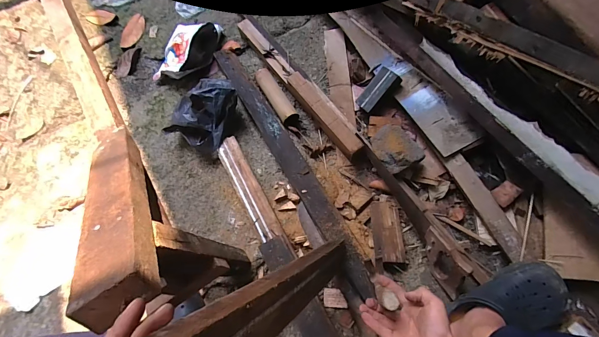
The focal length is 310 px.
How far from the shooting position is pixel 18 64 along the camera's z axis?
1.01 metres

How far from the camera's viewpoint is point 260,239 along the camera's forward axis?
29.35 inches

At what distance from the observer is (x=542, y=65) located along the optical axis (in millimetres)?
611

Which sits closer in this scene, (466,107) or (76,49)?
(76,49)

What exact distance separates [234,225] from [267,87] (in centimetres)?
39.4

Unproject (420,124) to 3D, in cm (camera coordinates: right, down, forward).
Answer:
(29.3, -10.5, 74.9)

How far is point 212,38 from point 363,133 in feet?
1.81

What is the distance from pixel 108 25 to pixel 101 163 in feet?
2.79

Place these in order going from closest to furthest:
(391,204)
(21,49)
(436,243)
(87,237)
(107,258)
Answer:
(107,258) → (87,237) → (436,243) → (391,204) → (21,49)

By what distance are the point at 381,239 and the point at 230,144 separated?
17.44 inches

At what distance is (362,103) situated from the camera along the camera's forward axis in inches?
31.64

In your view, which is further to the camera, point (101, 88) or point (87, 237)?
point (101, 88)

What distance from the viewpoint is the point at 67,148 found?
89.4cm

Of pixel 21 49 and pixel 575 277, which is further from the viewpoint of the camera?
pixel 21 49

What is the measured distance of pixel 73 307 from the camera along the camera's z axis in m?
0.24

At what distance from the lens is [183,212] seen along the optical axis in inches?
31.56

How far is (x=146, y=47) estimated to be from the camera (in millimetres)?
1014

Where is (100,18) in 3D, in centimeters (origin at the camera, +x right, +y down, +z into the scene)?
(-67.7, -50.9, 105.2)

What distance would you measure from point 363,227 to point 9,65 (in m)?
1.23

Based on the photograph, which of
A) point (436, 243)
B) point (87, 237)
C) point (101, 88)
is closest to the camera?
point (87, 237)

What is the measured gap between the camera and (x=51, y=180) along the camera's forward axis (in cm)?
85.9

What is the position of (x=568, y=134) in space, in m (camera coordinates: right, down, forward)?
(0.569, -0.072, 0.655)

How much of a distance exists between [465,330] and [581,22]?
679 mm
